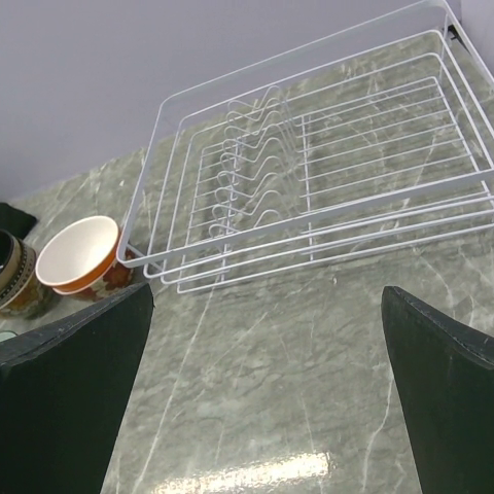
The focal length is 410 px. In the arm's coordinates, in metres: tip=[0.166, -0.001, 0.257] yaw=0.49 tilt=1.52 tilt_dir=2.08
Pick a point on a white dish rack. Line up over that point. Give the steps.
White dish rack: pixel (369, 151)
Going straight down, the gripper lands at: (389, 436)
Error right in the picture ≈ 0.027 m, ignoring height (the point only appears left of the landing spot because of the viewpoint)
Error up in the picture ≈ 0.352 m
Picture right, in the arm's axes = (cos(yaw), sin(yaw)) = (cos(0.49), sin(0.49)) = (0.882, 0.471)
Picture up, in the arm's axes = (-sin(yaw), cos(yaw)) = (-0.471, 0.882)
Move = error right × picture right + error up × picture up = 0.027 × (0.882, 0.471) + 0.352 × (-0.471, 0.882) = (-0.142, 0.323) m
Target = tip + move = (0.166, -0.001) + (-0.142, 0.323) = (0.024, 0.322) m
Distance to move = √((-0.142)² + 0.323²) = 0.353 m
Lined up already (within 0.02 m)? 0.353 ≥ 0.02, so no
